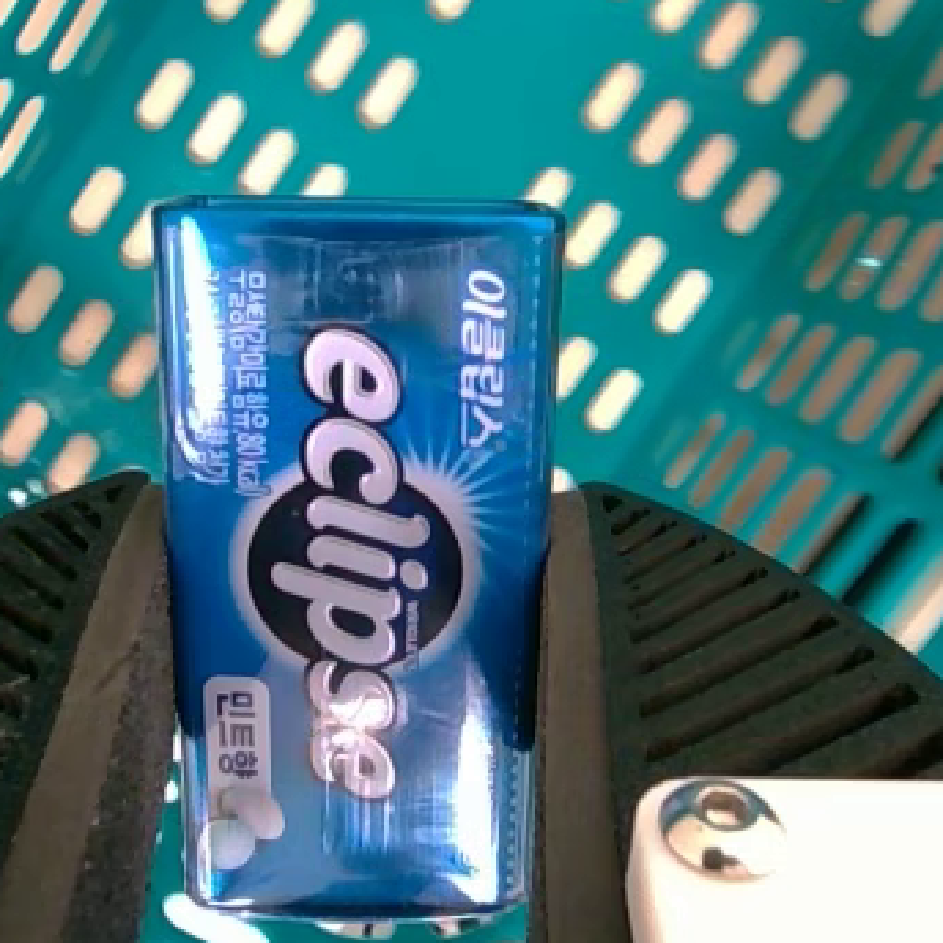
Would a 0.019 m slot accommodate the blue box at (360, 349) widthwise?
No
